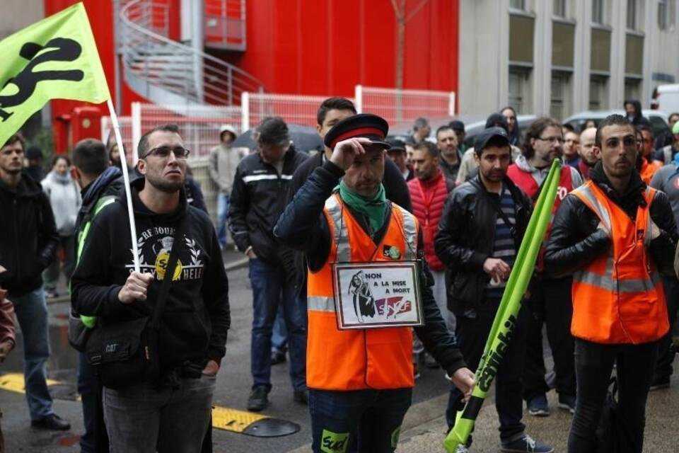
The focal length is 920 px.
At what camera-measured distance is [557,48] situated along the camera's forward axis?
30297 millimetres

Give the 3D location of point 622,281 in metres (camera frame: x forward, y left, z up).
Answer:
(4.66, -1.44, -0.28)

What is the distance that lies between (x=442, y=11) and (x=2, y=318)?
2472cm

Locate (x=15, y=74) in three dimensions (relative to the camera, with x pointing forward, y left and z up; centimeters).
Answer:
(444, 156, 73)

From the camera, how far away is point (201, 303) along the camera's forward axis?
4.18 meters

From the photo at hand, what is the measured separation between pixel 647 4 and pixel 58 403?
32186mm

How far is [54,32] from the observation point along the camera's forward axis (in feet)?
14.7

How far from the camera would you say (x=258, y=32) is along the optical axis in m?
24.5

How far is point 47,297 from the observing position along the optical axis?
1200cm

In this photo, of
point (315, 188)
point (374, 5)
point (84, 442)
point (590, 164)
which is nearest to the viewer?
point (315, 188)

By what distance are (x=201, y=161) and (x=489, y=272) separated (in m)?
13.1

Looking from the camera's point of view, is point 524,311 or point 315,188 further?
point 524,311

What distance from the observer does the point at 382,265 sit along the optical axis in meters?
3.87

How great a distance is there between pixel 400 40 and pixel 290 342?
714 inches

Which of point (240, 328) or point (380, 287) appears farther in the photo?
point (240, 328)

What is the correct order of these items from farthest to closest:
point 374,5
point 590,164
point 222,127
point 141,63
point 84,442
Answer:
point 374,5
point 141,63
point 222,127
point 590,164
point 84,442

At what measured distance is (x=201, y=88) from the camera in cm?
2223

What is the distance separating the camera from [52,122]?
1966 centimetres

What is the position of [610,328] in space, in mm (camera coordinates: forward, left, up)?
(4586, -1350, -510)

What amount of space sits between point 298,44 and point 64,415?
18.5 meters

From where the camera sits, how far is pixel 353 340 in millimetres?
3777

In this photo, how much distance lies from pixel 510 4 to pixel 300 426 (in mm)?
24069

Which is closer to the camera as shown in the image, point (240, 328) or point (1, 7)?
point (240, 328)
